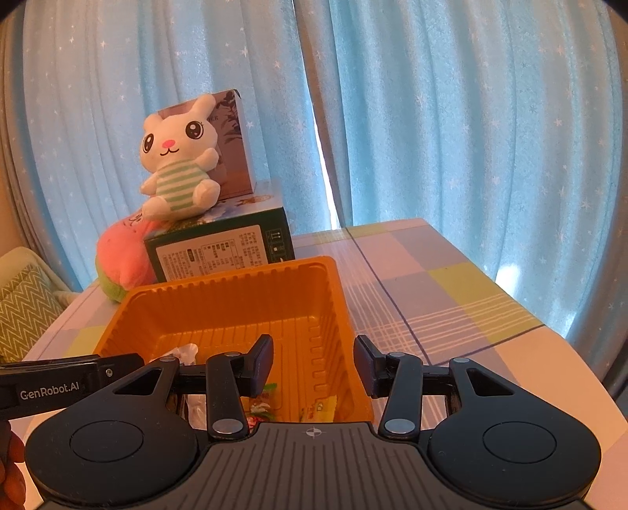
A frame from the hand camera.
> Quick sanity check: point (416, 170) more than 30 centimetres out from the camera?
yep
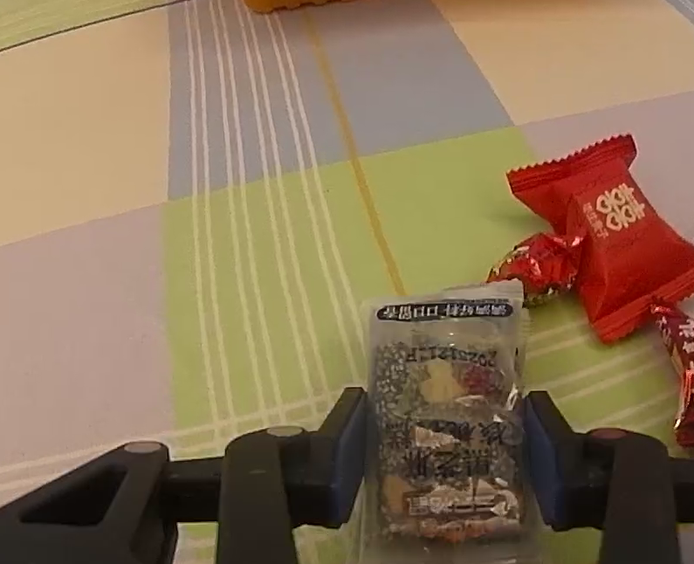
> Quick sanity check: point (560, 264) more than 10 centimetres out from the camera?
yep
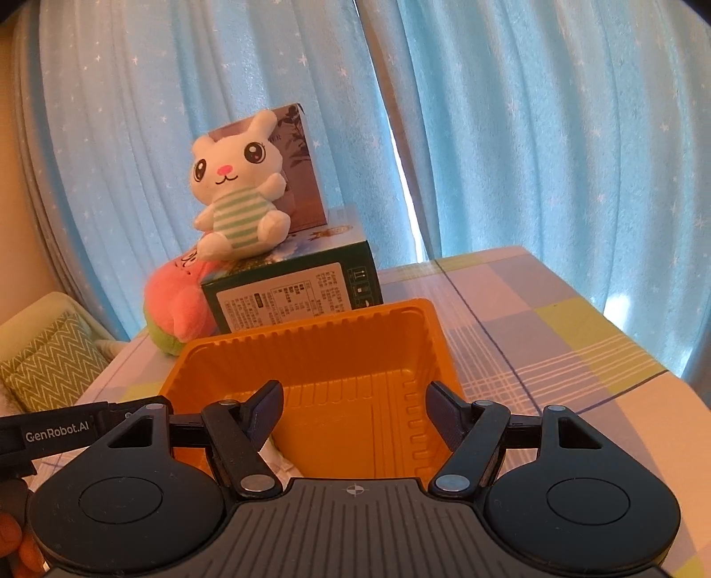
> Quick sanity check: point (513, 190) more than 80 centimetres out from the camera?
nope
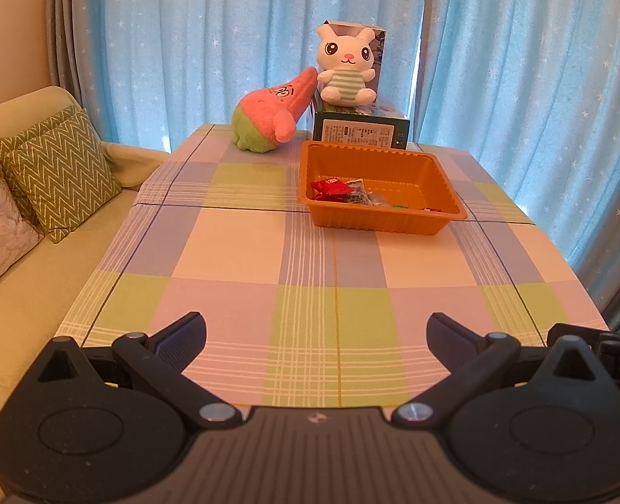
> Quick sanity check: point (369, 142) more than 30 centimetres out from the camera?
yep
